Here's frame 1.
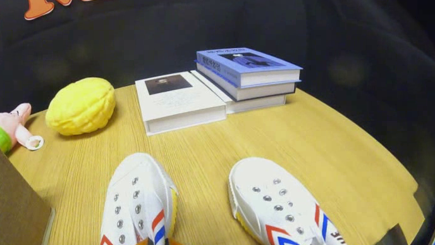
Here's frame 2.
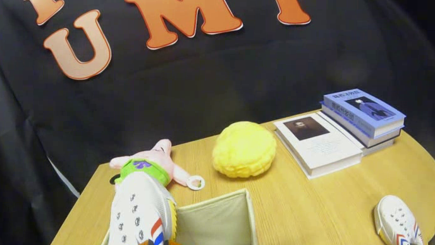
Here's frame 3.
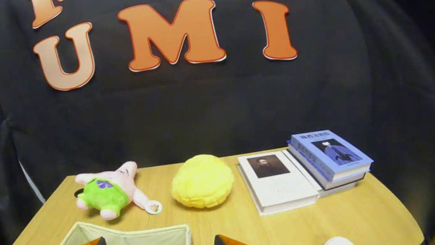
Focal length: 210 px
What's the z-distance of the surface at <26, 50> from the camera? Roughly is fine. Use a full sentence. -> From the look of it, the surface at <26, 50> is 57 cm from the camera.
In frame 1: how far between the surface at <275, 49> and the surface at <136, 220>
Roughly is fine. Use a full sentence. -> In the real scene, the surface at <275, 49> and the surface at <136, 220> are separated by 89 cm, point to point.
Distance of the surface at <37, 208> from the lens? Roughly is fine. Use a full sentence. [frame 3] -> The estimated depth of the surface at <37, 208> from the camera is 68 cm.
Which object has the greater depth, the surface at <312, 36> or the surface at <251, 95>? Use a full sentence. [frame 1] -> Checking the surface at <312, 36> against the surface at <251, 95>, the farther from the camera turns out to be the surface at <312, 36>.
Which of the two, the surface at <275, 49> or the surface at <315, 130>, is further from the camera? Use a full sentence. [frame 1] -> Out of the surface at <275, 49> and the surface at <315, 130>, the one further from the camera is the surface at <275, 49>.
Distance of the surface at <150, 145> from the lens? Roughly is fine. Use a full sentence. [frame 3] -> The distance from the camera to the surface at <150, 145> is 80 cm.
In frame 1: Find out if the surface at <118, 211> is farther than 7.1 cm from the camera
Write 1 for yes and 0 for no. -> 1
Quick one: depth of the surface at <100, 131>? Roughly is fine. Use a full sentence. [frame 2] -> The distance from the camera to the surface at <100, 131> is 80 cm.
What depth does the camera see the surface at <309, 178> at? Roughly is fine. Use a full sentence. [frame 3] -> Relative to the camera, the surface at <309, 178> sits at a depth of 53 cm.
